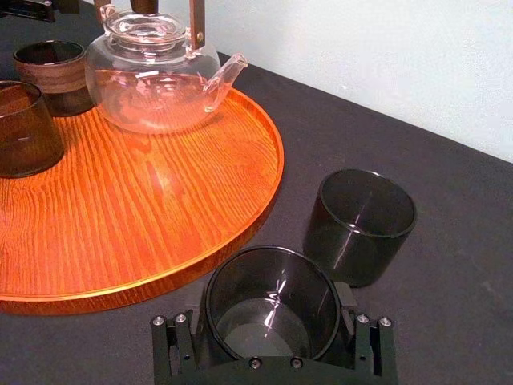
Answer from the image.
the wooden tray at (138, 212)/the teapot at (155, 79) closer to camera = the wooden tray
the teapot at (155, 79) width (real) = 137 mm
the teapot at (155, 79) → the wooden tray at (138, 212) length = 131 mm
